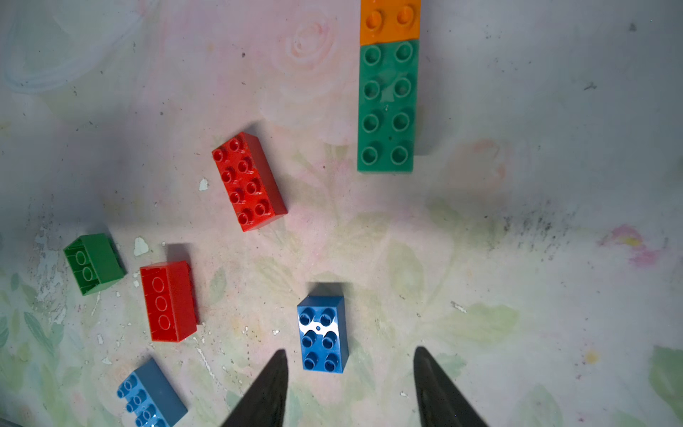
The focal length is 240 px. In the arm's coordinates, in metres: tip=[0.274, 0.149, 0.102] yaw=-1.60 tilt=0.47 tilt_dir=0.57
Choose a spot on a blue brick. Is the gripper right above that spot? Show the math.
Blue brick: at (321, 310)
Going straight down, the gripper lands at: (379, 283)
Gap right in the image ≈ -0.040 m
Gap up in the image ≈ -0.017 m
Image right, in the arm's axes = (cos(yaw), sin(yaw)) = (cos(-1.60), sin(-1.60)) = (-0.029, -1.000)
Image up, in the arm's axes = (-sin(yaw), cos(yaw)) = (1.000, -0.029)
Move = gap right × image right + gap up × image up = -0.040 × (-0.029, -1.000) + (-0.017) × (1.000, -0.029) = (-0.016, 0.040) m
Goal = tip + move = (0.274, 0.149) + (-0.016, 0.040) = (0.258, 0.189) m
Distance to move = √((-0.016)² + 0.040²) = 0.043 m
Lined up (within 0.02 m)? 0.043 ≥ 0.02, so no
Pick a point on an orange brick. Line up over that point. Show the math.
Orange brick: at (390, 18)
Going straight down, the gripper lands at: (379, 283)
Gap right in the image ≈ 0.009 m
Gap up in the image ≈ 0.148 m
Image right, in the arm's axes = (cos(yaw), sin(yaw)) = (cos(-1.60), sin(-1.60)) = (-0.029, -1.000)
Image up, in the arm's axes = (-sin(yaw), cos(yaw)) = (1.000, -0.029)
Move = gap right × image right + gap up × image up = 0.009 × (-0.029, -1.000) + 0.148 × (1.000, -0.029) = (0.148, -0.013) m
Goal = tip + move = (0.274, 0.149) + (0.148, -0.013) = (0.422, 0.136) m
Distance to move = √(0.148² + (-0.013)²) = 0.149 m
Lined up before moving (within 0.02 m)? 0.149 ≥ 0.02, so no
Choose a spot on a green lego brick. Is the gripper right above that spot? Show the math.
Green lego brick: at (387, 91)
Going straight down, the gripper lands at: (379, 283)
Gap right in the image ≈ 0.009 m
Gap up in the image ≈ 0.113 m
Image right, in the arm's axes = (cos(yaw), sin(yaw)) = (cos(-1.60), sin(-1.60)) = (-0.029, -1.000)
Image up, in the arm's axes = (-sin(yaw), cos(yaw)) = (1.000, -0.029)
Move = gap right × image right + gap up × image up = 0.009 × (-0.029, -1.000) + 0.113 × (1.000, -0.029) = (0.113, -0.012) m
Goal = tip + move = (0.274, 0.149) + (0.113, -0.012) = (0.387, 0.137) m
Distance to move = √(0.113² + (-0.012)²) = 0.114 m
Lined up (within 0.02 m)? 0.114 ≥ 0.02, so no
